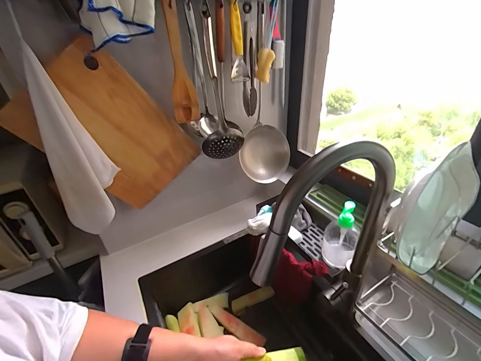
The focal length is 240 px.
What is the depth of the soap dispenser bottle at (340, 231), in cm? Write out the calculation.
Opposite edges: (351, 200), (332, 267)
Physical span ~ 15.9 cm
Span in pixels = sqrt((351 - 332)**2 + (267 - 200)**2) = 70 px
Depth = focal length * physical span / span in pixels = 240 * 15.9 / 70 = 54.5 cm
